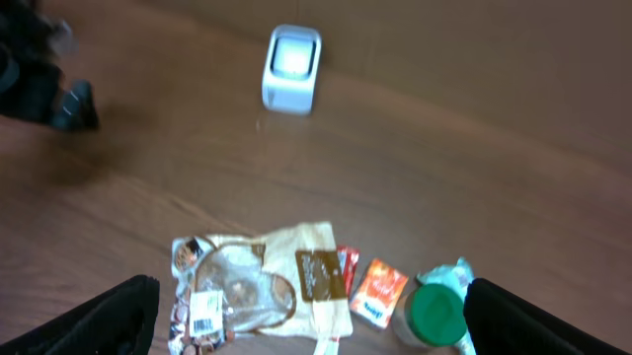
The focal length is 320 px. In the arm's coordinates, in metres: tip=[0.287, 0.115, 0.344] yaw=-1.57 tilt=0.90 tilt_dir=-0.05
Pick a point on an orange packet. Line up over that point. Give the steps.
Orange packet: pixel (373, 300)
Spot straight below the gripper: (294, 328)
Gap right in the image: about 0.101 m
Gap up in the image: about 0.034 m
Image right, in the arm's axes = (cos(yaw), sin(yaw)) = (cos(-1.57), sin(-1.57)) = (0.001, -1.000)
Image up, in the arm's axes = (-sin(yaw), cos(yaw)) = (1.000, 0.001)
Move = gap right * image right + gap up * image up = 0.101 * (0.001, -1.000) + 0.034 * (1.000, 0.001) = (0.034, -0.101) m
Target = tip + move = (0.287, 0.115) + (0.034, -0.101) = (0.321, 0.014) m
Length of the move = sqrt(0.034^2 + (-0.101)^2) = 0.107 m
Already lined up (within 0.02 m)? 0.107 >= 0.02, so no
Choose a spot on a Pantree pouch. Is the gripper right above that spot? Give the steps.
Pantree pouch: pixel (262, 285)
Spot straight below the gripper: (294, 328)
Gap right in the image: about -0.044 m
Gap up in the image: about 0.051 m
Image right, in the arm's axes = (cos(yaw), sin(yaw)) = (cos(-1.57), sin(-1.57)) = (0.001, -1.000)
Image up, in the arm's axes = (-sin(yaw), cos(yaw)) = (1.000, 0.001)
Move = gap right * image right + gap up * image up = -0.044 * (0.001, -1.000) + 0.051 * (1.000, 0.001) = (0.051, 0.044) m
Target = tip + move = (0.287, 0.115) + (0.051, 0.044) = (0.338, 0.159) m
Length of the move = sqrt(0.051^2 + 0.044^2) = 0.067 m
Lined up (within 0.02 m)? 0.067 >= 0.02, so no
